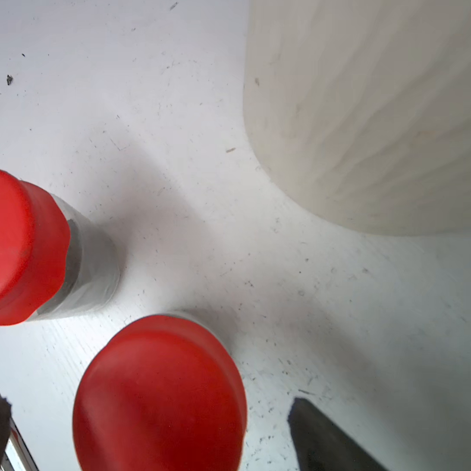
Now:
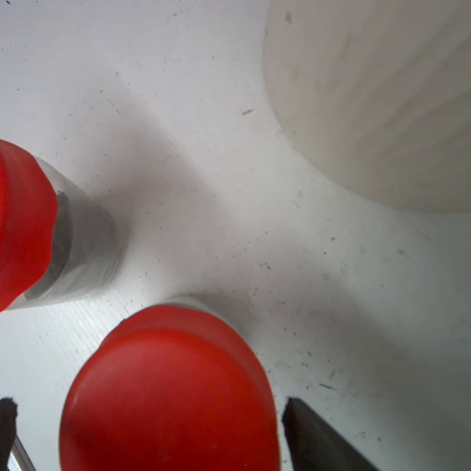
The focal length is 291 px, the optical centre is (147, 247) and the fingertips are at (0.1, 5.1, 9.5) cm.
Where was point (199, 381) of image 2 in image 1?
[190, 379]
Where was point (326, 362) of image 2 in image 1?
[304, 370]
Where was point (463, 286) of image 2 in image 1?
[420, 301]
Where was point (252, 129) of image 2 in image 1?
[235, 165]
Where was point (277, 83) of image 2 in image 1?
[253, 128]
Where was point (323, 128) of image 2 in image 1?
[291, 167]
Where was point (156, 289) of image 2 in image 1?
[153, 305]
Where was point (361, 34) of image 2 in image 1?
[306, 102]
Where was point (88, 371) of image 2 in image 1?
[94, 371]
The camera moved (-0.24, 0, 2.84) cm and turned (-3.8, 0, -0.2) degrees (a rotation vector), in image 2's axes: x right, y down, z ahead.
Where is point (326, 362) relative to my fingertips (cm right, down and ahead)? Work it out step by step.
Same point in image 1: (304, 370)
Lens distortion: small
With the camera's turn undone = (304, 370) rotated by (3.8, 0, 0.2) degrees = (300, 348)
Disparity in x = 300 − 326 = -26 px
Pixels from centre = 300 − 147 = 153 px
Depth = (focal length × move right − pixels from centre × move ahead) ÷ disparity = (291 × (-0.24) − 153 × 2.84) ÷ (-26) = (-69.84 − 434.52) ÷ (-26) = -504.36 ÷ (-26) = 19.4 cm
Right of the camera ≈ 12.0 cm
Down from the camera ≈ 7.2 cm
Offset = (right, down, depth) − fingertips = (12.0, 7.2, 19.4) − (0.1, 5.1, 9.5) = (11.9, 2.1, 9.9) cm
Would the fingertips close on that exact spot? no
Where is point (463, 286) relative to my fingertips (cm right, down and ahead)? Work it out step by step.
Same point in image 1: (420, 301)
Lens distortion: small
With the camera's turn undone = (420, 301) rotated by (3.8, 0, 0.2) degrees = (417, 282)
Disparity in x = 417 − 463 = -46 px
Pixels from centre = 417 − 147 = 270 px
Depth = (focal length × move right − pixels from centre × move ahead) ÷ disparity = (291 × (-0.24) − 270 × 2.84) ÷ (-46) = (-69.84 − 766.8) ÷ (-46) = -836.64 ÷ (-46) = 18.2 cm
Right of the camera = (x − centre x) × depth ÷ focal length = (463 − 147) × 18.2 ÷ 291 = 19.8 cm
Down from the camera = (y − centre y) × depth ÷ focal length = (286 − 247) × 18.2 ÷ 291 = 2.4 cm
Offset = (right, down, depth) − fingertips = (19.8, 2.4, 18.2) − (0.1, 5.1, 9.5) = (19.7, -2.7, 8.7) cm
Would the fingertips close on that exact spot? no
